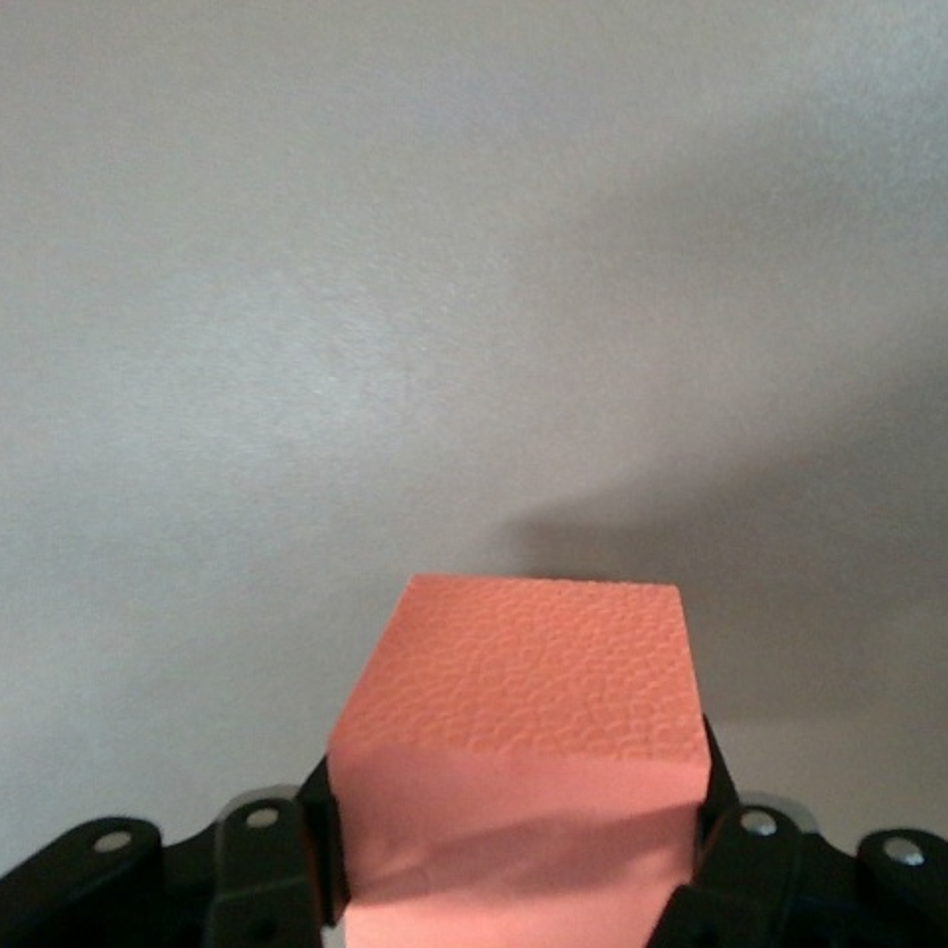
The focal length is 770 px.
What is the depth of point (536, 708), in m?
0.130
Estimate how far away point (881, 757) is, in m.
0.222
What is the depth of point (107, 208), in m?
0.196
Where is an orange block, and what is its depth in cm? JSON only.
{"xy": [518, 751], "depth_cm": 12.0}
